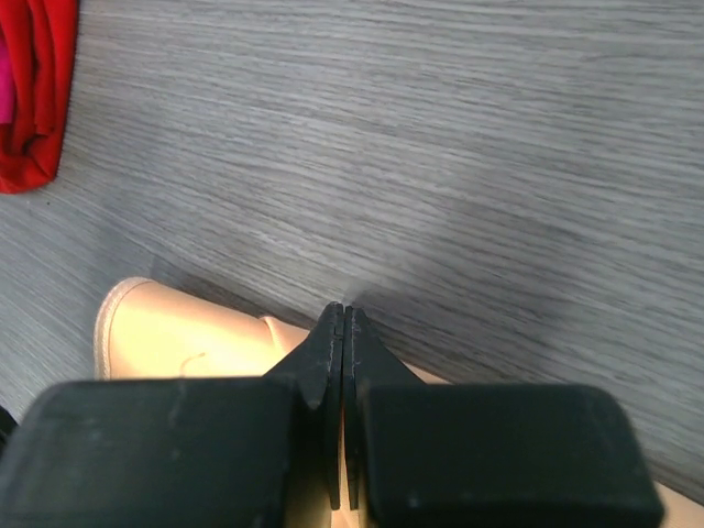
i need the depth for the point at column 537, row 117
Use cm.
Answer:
12.3 centimetres.
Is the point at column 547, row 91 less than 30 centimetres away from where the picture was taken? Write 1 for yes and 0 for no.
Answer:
1
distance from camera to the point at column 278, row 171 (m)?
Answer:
0.166 metres.
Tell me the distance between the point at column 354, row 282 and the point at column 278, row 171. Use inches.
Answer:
2.1 inches.
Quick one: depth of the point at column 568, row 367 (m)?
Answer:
0.121 metres.
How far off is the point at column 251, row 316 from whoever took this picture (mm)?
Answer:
166 millimetres.
